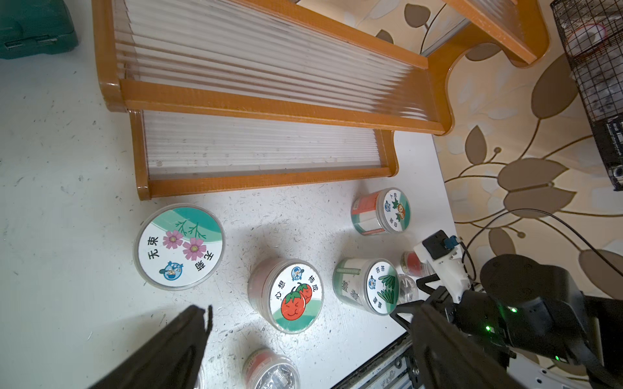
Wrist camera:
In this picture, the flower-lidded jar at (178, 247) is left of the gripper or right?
left
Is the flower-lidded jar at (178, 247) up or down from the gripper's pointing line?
down
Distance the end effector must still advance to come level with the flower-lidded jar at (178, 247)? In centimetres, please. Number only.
11.3
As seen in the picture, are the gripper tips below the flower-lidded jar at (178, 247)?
yes
